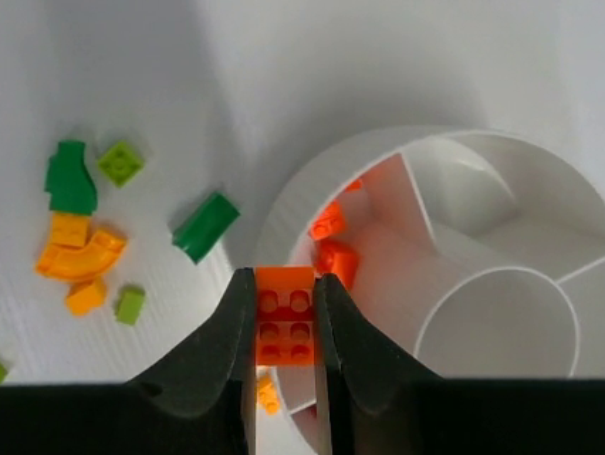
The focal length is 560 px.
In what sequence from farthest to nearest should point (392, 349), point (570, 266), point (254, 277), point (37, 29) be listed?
point (37, 29) > point (570, 266) > point (254, 277) > point (392, 349)

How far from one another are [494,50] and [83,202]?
0.722ft

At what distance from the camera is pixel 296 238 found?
0.193 metres

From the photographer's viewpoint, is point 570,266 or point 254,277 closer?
point 254,277

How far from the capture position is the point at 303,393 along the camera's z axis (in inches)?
8.25

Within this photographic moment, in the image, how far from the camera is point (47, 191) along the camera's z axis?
0.247m

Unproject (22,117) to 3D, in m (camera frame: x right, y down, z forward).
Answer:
(-0.128, -0.050, 0.250)

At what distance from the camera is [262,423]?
12.13 inches

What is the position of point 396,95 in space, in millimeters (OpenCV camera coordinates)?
(48, -67, 284)

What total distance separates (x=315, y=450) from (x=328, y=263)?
76mm

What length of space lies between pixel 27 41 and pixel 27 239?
91mm

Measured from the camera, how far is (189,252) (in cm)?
26.6

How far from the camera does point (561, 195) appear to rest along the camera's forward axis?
0.770 ft

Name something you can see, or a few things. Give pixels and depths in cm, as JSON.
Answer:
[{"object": "dish", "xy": [503, 201], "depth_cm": 28.4}, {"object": "wedge", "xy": [330, 243], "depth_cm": 25.5}, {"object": "red-orange brick", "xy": [286, 333], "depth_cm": 14.1}]

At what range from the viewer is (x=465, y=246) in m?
0.206

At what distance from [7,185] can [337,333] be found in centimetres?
21.5

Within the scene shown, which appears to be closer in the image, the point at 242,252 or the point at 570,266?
the point at 570,266

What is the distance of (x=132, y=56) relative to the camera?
25.4 centimetres
